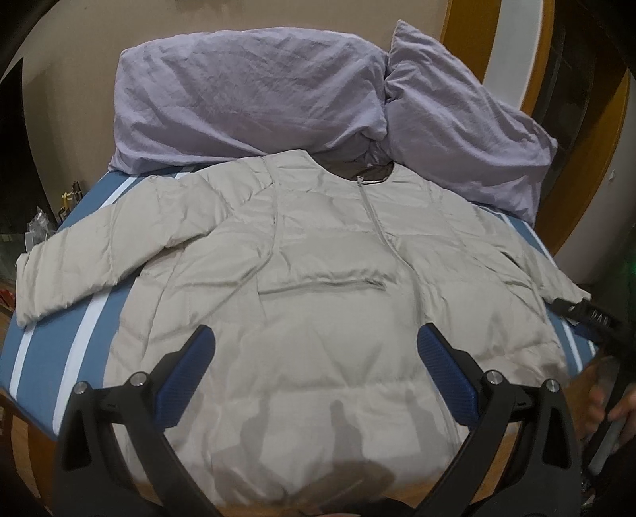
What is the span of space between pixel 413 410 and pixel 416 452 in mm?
38

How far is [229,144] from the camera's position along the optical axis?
0.417 meters

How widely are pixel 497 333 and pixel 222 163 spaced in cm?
51.0

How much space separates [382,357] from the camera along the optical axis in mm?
185

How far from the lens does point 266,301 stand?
0.712 feet

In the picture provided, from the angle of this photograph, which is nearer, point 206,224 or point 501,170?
point 206,224

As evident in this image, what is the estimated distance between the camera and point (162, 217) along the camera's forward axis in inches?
10.35

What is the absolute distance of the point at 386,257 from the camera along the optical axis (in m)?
0.273

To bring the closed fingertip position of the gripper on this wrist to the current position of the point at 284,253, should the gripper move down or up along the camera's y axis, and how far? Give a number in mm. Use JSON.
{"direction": "up", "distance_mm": 42}

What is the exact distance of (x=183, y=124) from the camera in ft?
1.207

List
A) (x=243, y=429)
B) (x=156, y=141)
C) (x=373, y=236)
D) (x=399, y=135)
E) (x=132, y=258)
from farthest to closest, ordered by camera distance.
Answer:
1. (x=399, y=135)
2. (x=156, y=141)
3. (x=373, y=236)
4. (x=132, y=258)
5. (x=243, y=429)

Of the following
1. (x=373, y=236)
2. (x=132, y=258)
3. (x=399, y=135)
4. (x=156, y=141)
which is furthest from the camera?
(x=399, y=135)

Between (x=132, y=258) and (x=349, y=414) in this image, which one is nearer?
(x=349, y=414)

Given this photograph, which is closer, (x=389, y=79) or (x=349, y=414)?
(x=349, y=414)

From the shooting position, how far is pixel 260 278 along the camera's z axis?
0.236 meters

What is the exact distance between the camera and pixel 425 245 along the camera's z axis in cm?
31.1

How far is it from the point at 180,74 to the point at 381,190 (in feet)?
1.555

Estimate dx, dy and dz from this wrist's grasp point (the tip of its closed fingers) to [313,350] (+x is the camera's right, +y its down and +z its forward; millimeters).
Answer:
(-3, 37, 55)

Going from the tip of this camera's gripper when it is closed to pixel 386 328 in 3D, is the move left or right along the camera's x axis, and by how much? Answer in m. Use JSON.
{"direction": "right", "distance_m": 0.061}

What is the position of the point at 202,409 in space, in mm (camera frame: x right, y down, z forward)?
(-90, 118, 150)

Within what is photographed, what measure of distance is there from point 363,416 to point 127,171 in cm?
59.7

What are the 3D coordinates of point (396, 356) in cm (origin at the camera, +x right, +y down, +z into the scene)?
(6.7, 8.2, 18.8)

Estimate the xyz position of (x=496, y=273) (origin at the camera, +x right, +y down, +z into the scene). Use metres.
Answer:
(0.269, 0.020, 0.294)

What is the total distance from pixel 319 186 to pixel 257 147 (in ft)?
0.537

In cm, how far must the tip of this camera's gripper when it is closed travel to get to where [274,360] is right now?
7.4

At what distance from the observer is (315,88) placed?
390 millimetres

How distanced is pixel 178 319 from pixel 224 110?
15.29 inches
